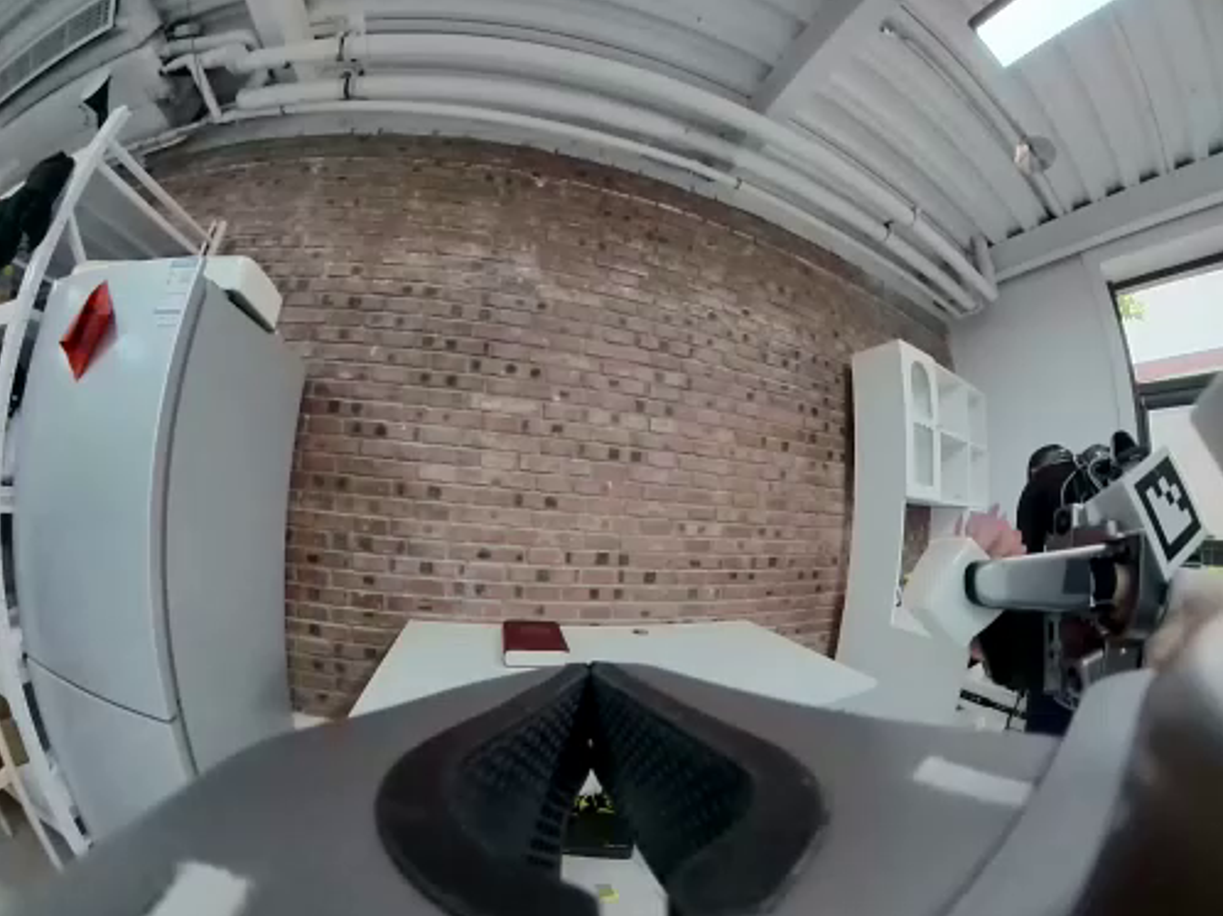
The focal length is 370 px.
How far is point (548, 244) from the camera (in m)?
1.210
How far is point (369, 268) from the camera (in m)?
1.034
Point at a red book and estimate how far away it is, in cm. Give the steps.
Position in the image: (526, 642)
Edges: (504, 643), (566, 643)
Apparent size = 566 - 504 = 62 px
Physical size ≈ 15.7 cm
Distance from the camera = focal length · physical size / apparent size = 370 · 15.7 / 62 = 93.7 cm
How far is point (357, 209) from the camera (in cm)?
101.6
